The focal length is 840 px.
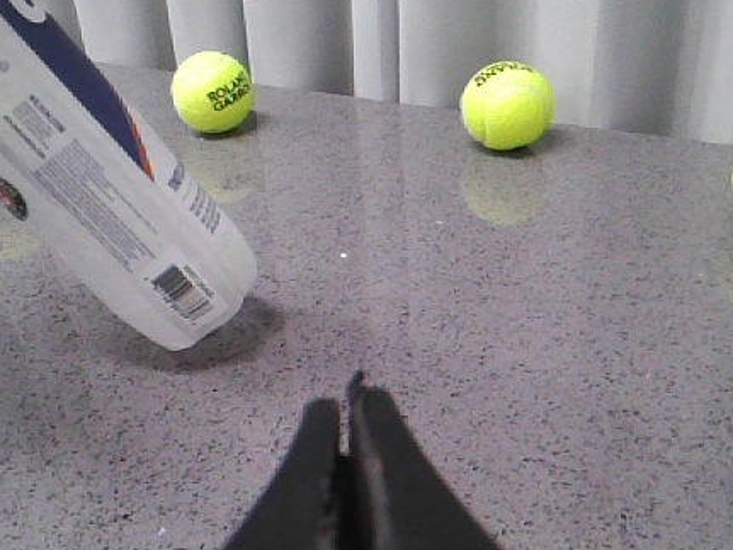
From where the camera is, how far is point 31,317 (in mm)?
471

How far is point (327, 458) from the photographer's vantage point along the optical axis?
9.5 centimetres

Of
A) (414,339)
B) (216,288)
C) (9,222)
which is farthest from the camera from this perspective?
(9,222)

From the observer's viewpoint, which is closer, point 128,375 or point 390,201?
point 128,375

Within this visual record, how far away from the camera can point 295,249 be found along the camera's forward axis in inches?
20.83

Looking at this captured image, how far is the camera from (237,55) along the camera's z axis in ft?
2.773

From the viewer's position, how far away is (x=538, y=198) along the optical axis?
57.6cm

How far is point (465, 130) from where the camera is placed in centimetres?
68.7

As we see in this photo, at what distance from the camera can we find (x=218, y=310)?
0.409 meters

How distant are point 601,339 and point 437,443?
0.115m

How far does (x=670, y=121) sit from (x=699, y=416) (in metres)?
0.369

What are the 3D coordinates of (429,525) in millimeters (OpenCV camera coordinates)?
(6, 24, 81)

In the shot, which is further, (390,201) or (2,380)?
(390,201)

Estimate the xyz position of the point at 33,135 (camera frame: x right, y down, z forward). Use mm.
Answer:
(-136, -57, 337)

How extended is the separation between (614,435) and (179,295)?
0.678 feet

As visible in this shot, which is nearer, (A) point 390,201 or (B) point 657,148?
(A) point 390,201

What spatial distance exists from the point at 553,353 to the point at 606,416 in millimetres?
49

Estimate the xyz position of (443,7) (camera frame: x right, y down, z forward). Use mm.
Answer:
(65, -226, 703)

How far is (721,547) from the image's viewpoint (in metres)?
0.325

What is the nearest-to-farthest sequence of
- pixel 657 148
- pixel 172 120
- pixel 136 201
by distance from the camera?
pixel 136 201 → pixel 657 148 → pixel 172 120

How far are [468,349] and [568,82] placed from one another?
0.336 meters

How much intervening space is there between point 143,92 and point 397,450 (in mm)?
768

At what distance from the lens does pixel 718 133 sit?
658mm
